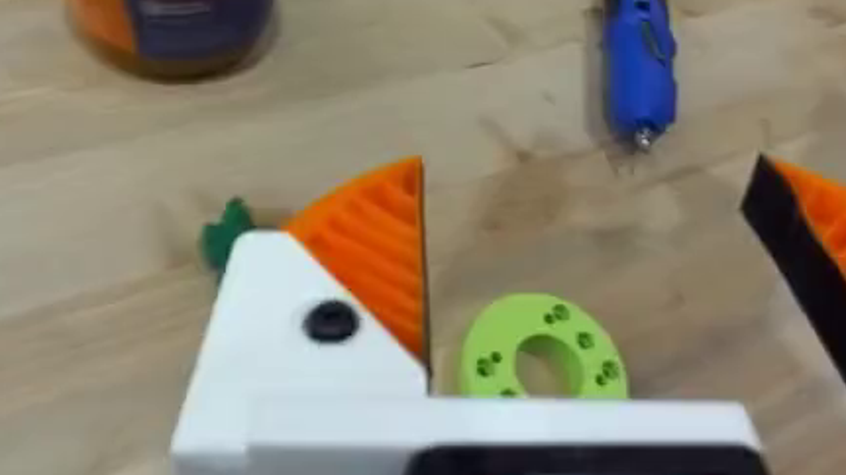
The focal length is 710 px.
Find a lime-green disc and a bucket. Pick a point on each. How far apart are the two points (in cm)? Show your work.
Lime-green disc: at (536, 324), depth: about 38.5 cm
Bucket: at (169, 20), depth: about 42.7 cm
Offset across the image: about 27.3 cm
Depth offset = 42.7 - 38.5 = 4.2 cm
Distance = sqrt(offset across the image^2 + depth offset^2) = sqrt(27.3^2 + 4.2^2) = 27.6 cm
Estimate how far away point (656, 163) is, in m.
0.51
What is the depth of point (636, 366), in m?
0.40
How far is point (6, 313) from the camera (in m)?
0.35
